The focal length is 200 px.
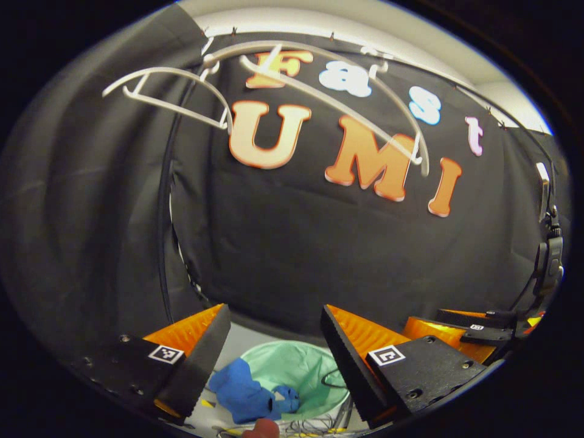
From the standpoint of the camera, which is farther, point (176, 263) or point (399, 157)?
point (176, 263)

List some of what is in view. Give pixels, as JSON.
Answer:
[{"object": "pale green laundry hamper", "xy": [298, 368]}, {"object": "blue garment", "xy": [246, 394]}]

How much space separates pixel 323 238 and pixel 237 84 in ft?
2.743

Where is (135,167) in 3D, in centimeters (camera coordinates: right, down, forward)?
(-58.7, -22.7, 53.7)

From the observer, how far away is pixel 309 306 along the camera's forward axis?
0.880 metres

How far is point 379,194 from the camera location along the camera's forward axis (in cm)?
70.6

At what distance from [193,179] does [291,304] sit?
81.6 centimetres

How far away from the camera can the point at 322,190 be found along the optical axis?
2.380 ft

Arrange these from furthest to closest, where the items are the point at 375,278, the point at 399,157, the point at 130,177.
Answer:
the point at 375,278 > the point at 399,157 > the point at 130,177

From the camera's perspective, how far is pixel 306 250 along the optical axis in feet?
2.643

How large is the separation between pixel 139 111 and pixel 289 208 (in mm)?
770

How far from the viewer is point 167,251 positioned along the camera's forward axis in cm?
76.1

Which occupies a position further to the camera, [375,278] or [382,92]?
[375,278]

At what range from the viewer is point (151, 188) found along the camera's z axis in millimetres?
643

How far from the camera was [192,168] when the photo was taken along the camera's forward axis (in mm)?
732

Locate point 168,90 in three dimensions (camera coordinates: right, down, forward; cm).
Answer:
(-53.8, -66.3, 54.5)

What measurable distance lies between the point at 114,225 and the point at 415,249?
123.4 cm

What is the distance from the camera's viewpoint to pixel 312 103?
0.623 metres
